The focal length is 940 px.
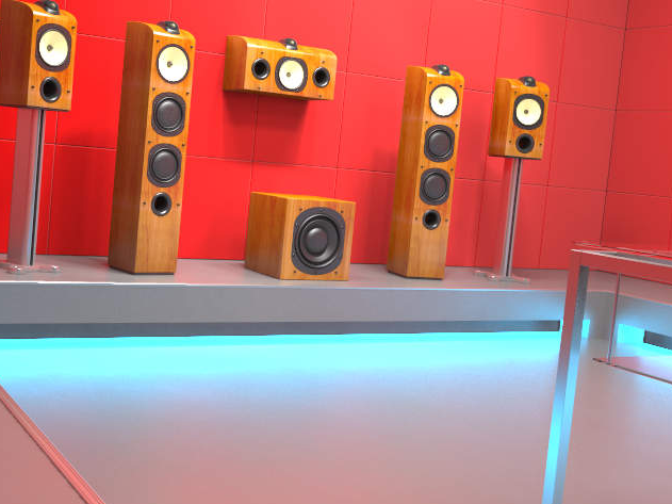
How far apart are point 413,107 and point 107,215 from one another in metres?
1.58

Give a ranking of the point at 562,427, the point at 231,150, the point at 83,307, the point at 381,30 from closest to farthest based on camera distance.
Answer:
the point at 562,427
the point at 83,307
the point at 231,150
the point at 381,30

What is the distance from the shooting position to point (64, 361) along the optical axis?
3.28 metres

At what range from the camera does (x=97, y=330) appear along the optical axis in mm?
3736

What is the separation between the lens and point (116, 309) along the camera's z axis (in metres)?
3.56

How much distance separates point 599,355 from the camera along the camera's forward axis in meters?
4.53

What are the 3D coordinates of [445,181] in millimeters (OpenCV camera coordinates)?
(532, -344, 4656)

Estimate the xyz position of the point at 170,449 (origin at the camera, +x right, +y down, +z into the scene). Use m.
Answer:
(-0.43, 0.52, 2.48)

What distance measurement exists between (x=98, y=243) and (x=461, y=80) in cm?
191

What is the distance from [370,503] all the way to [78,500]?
3.24 feet

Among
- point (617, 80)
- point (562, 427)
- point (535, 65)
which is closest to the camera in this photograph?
point (562, 427)

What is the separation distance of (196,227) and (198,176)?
9.8 inches

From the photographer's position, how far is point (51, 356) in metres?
3.34

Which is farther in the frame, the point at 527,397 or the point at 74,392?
the point at 527,397

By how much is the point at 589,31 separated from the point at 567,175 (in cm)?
87

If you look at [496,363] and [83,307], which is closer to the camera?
[83,307]

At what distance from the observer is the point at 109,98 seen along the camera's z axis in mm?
4229

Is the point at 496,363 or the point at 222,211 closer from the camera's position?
the point at 496,363

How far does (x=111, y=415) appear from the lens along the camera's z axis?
2.72 m

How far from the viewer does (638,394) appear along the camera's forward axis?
377cm

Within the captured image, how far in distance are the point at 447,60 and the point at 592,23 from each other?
1120 millimetres

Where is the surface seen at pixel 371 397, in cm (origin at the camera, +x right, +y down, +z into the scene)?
(12, 50, 326)

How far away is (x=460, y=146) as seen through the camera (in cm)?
536
